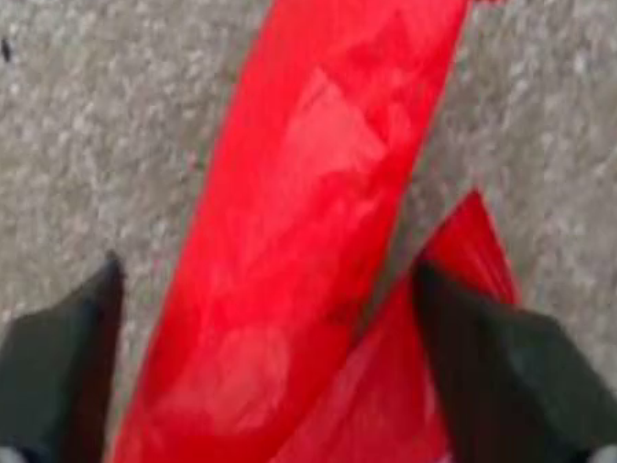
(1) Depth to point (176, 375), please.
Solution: 12.9 centimetres
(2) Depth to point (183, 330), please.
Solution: 12.9 centimetres
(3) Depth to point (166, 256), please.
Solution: 15.6 centimetres
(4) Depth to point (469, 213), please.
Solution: 13.9 centimetres
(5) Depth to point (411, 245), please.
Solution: 14.5 centimetres
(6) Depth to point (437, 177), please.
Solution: 14.4 centimetres
